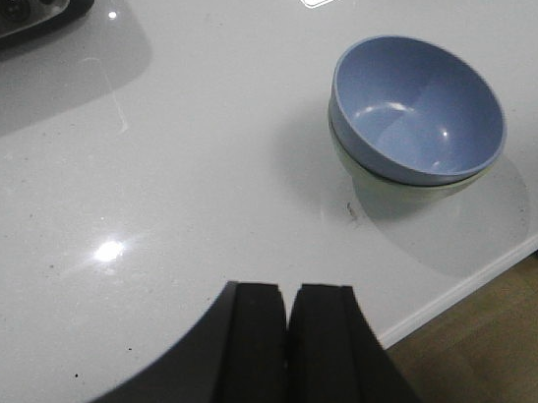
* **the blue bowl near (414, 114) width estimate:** 0.132 meters
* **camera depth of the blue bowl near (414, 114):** 0.411 meters
